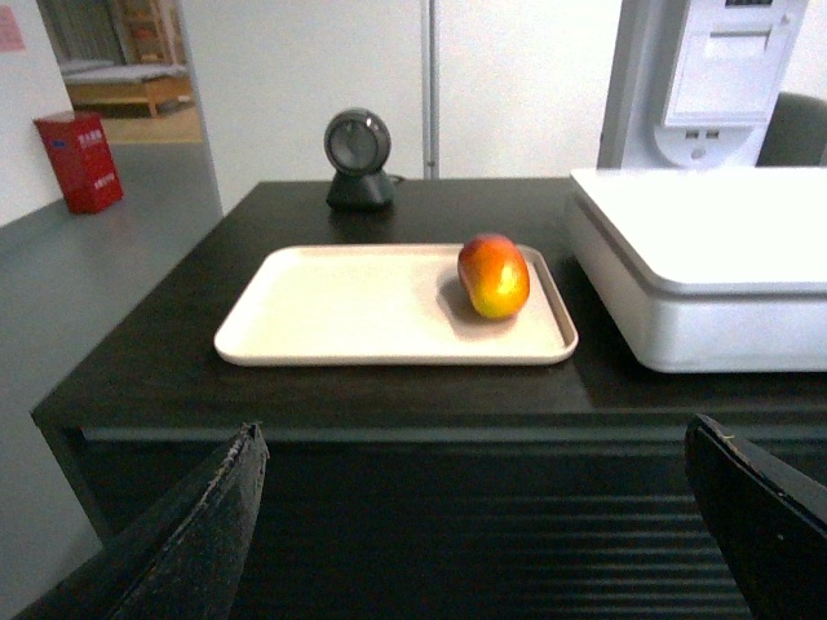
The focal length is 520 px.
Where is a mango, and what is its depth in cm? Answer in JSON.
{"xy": [492, 268], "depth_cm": 45.7}
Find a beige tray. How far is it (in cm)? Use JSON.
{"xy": [319, 304], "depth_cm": 50.7}
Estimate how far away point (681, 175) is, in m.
0.573
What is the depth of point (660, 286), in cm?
35.8
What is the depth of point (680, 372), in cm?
39.5
